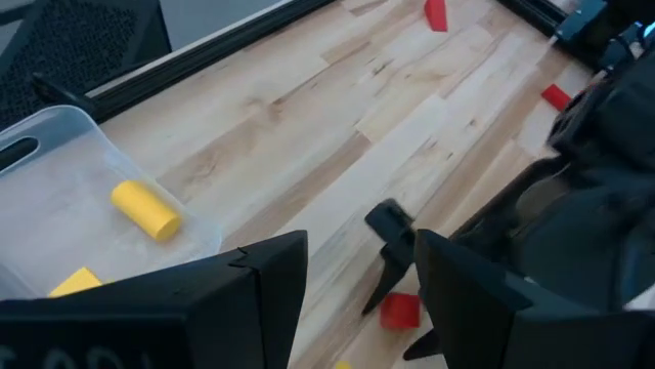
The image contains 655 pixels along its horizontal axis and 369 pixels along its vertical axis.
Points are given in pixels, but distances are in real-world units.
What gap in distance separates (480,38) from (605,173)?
0.507 meters

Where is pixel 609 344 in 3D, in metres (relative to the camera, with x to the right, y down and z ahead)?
(0.034, 0.019, 0.040)

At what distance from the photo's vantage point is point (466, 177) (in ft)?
1.470

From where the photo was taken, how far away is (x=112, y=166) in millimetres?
352

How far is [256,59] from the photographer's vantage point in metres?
0.460

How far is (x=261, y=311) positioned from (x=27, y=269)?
13.82 inches

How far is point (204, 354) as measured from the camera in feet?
0.131

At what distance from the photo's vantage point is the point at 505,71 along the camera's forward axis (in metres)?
0.569

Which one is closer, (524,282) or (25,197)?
(524,282)

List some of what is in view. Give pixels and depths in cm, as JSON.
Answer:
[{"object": "yellow cylinder", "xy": [146, 209], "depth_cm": 30.9}]

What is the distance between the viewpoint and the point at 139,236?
32.8 cm

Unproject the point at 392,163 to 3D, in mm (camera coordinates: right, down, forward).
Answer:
(80, -31, 432)

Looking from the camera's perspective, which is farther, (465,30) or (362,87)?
(465,30)

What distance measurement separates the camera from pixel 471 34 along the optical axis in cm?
59.5

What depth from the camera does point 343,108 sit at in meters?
0.455

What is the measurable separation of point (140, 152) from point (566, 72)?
0.710 m

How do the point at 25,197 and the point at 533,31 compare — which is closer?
the point at 25,197

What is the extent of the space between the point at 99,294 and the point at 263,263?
2.8cm
